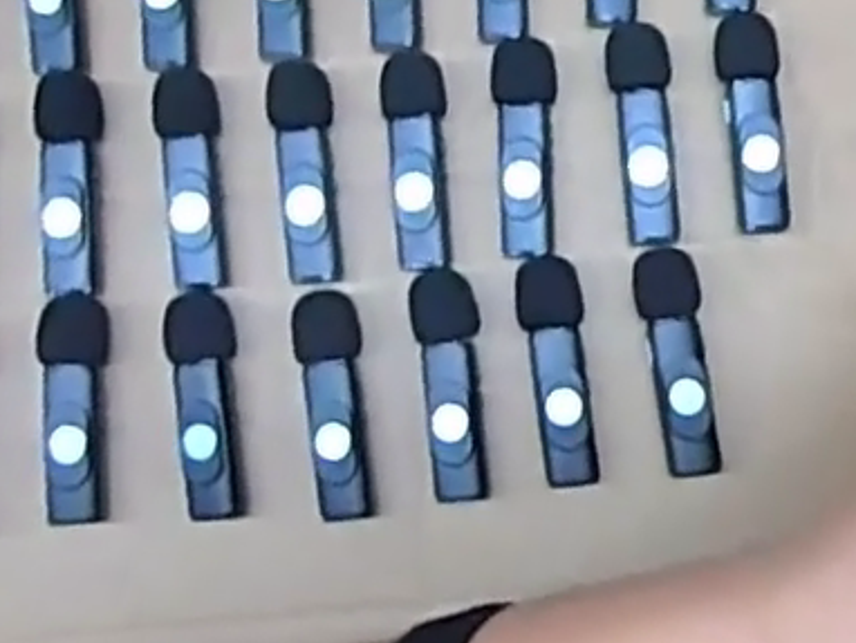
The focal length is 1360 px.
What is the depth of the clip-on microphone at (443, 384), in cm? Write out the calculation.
Edge pixels: (439, 267), (467, 501)
Actual size across the view ≈ 6.9 cm
Apparent size = √((467 - 439)² + (501 - 267)²) = 236 px
Depth = focal length · actual size / apparent size = 1360 · 6.9 / 236 = 39.8 cm
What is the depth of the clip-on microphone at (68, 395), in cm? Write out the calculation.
Edge pixels: (73, 292), (73, 524)
Actual size across the view ≈ 6.7 cm
Apparent size = 524 - 292 = 232 px
Depth = focal length · actual size / apparent size = 1360 · 6.7 / 232 = 39.3 cm
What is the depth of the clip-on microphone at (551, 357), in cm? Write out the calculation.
Edge pixels: (543, 255), (569, 487)
Actual size across the view ≈ 6.9 cm
Apparent size = √((569 - 543)² + (487 - 255)²) = 233 px
Depth = focal length · actual size / apparent size = 1360 · 6.9 / 233 = 40.3 cm
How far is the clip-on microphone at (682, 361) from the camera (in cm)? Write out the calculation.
Edge pixels: (659, 248), (703, 475)
Actual size across the view ≈ 6.8 cm
Apparent size = √((703 - 659)² + (475 - 248)²) = 231 px
Depth = focal length · actual size / apparent size = 1360 · 6.8 / 231 = 40.0 cm
